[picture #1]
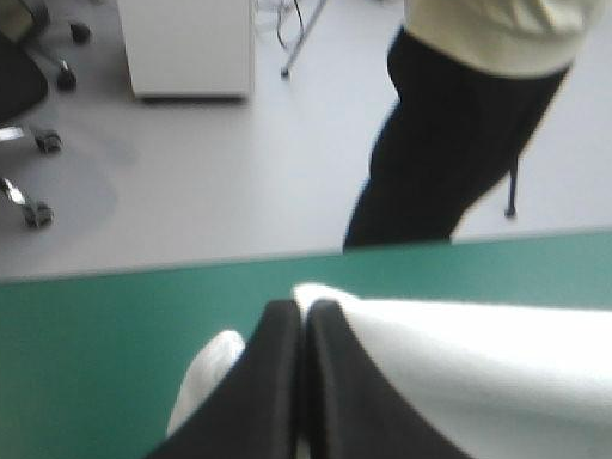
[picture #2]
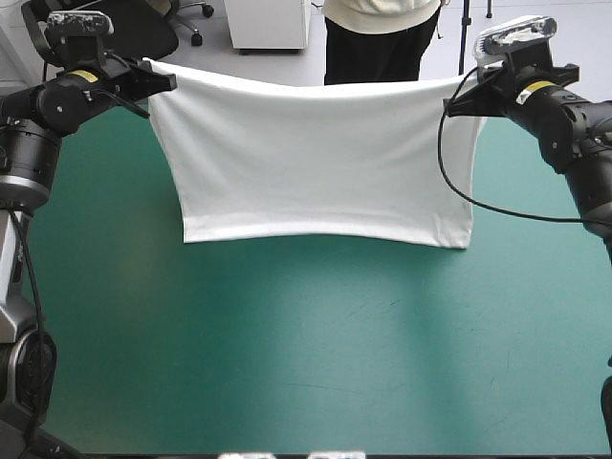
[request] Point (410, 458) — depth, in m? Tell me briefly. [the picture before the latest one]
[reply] 0.069 metres from the camera.
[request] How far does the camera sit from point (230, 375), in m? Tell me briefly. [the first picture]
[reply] It's roughly 0.089 metres from the lens.
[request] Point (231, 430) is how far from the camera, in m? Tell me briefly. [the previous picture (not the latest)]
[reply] The depth is 0.075 metres.
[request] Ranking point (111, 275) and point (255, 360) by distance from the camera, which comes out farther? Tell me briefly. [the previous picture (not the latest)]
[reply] Looks like point (111, 275).
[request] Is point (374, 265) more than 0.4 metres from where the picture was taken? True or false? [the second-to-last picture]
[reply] True
